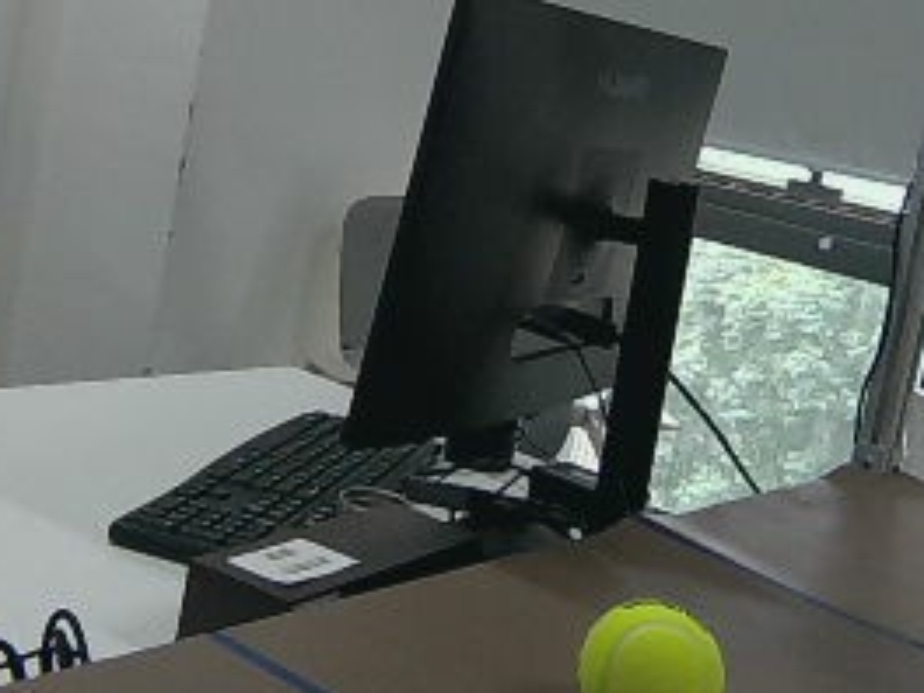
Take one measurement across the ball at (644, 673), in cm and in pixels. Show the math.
Actual size ≈ 6.8 cm
Opposite edges: (579, 673), (722, 673)
Apparent size = 722 - 579 = 143 px
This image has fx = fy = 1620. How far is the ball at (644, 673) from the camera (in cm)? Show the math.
Distance = focal length · actual size / apparent size = 1620 · 6.8 / 143 = 77.0 cm
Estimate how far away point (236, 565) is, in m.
1.016
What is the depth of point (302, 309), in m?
2.649
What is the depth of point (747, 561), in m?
1.094
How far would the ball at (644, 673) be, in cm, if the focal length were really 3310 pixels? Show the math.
Distance = focal length · actual size / apparent size = 3310 · 6.8 / 143 = 157.4 cm
